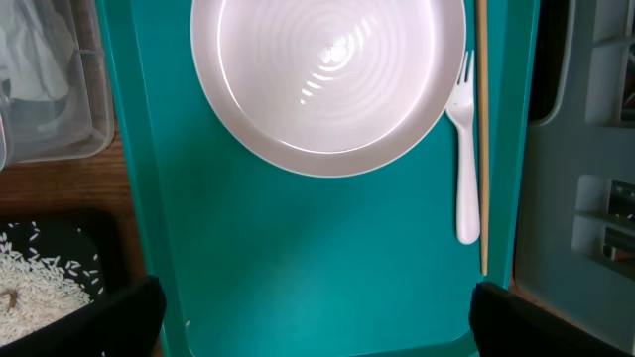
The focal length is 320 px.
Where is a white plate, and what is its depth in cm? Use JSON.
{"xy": [329, 73], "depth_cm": 23.6}
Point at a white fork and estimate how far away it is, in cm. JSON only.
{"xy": [459, 109], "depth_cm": 25.1}
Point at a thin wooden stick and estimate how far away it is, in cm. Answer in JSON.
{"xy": [481, 64], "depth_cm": 24.7}
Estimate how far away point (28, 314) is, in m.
0.254
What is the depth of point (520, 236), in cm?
29.1
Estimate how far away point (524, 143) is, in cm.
25.9
